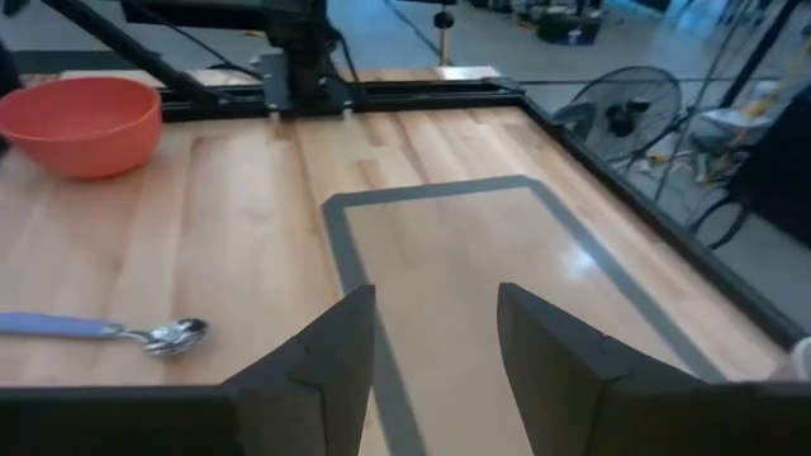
Is the fingertip distance to the lilac handle shorter than 20 inches?
[a] Yes
[b] No

a

